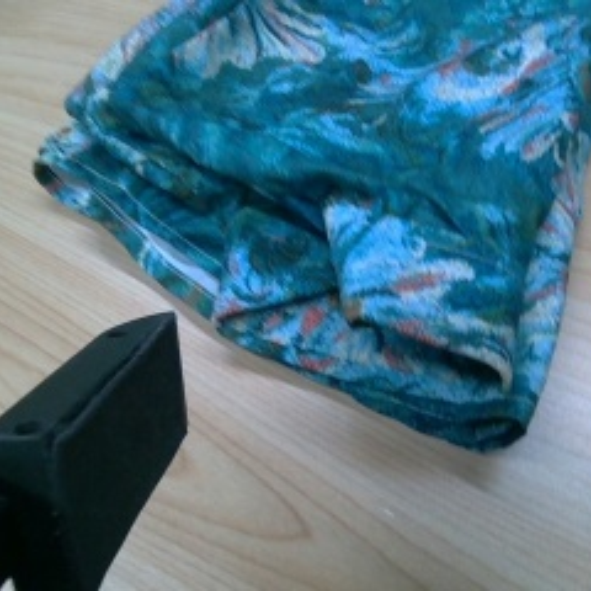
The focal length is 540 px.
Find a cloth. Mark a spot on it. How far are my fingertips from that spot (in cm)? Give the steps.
Where the fingertips would meet: at (403, 326), depth ≈ 11.2 cm
Cloth: at (341, 247), depth ≈ 14.3 cm
Forward = object depth - fingertip depth = 14.3 - 11.2 = 3.1 cm
Right of the fingertips ≈ -1.4 cm
Down from the fingertips ≈ -1.9 cm
Total distance = √(forward² + right² + down²) = √(3.1² + (-1.4)² + (-1.9)²) = 3.9 cm
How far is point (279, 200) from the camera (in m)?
0.172
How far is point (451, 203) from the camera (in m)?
0.167
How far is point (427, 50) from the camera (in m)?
0.245
